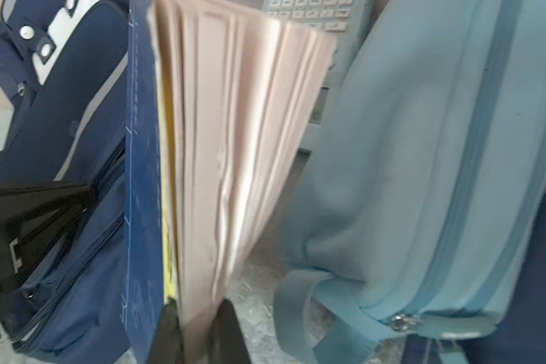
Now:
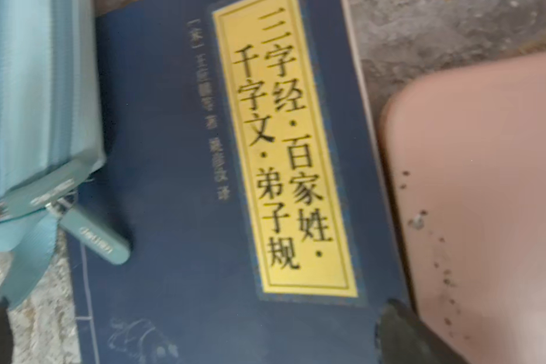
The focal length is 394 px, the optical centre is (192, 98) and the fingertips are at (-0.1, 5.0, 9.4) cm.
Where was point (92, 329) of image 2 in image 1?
out of view
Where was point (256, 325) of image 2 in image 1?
out of view
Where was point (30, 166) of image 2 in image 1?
[448, 302]
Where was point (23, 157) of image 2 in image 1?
[449, 294]
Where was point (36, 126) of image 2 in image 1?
[472, 276]
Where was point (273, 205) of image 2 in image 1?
out of view
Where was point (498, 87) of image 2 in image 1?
out of view
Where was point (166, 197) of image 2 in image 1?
out of view
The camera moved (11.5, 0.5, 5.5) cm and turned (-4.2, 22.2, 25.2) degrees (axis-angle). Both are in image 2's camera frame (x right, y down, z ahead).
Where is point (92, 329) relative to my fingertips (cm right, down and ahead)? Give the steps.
In image 1: out of view, so can't triangulate
Estimated depth ~ 16.7 cm
Right of the camera ~ -4.3 cm
Down from the camera ~ 9.2 cm
From the fingertips = (right, down, depth) - fingertips = (-4.3, 9.2, 16.7) - (-0.1, 5.0, 9.4) = (-4.2, 4.2, 7.3) cm
Would closing now pinch that exact spot? no
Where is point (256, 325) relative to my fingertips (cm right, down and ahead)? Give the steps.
In image 1: out of view, so can't triangulate
Estimated depth ~ 13.6 cm
Right of the camera ~ 2.2 cm
Down from the camera ~ 7.4 cm
From the fingertips = (right, down, depth) - fingertips = (2.2, 7.4, 13.6) - (-0.1, 5.0, 9.4) = (2.3, 2.4, 4.2) cm
Would closing now pinch that exact spot? no
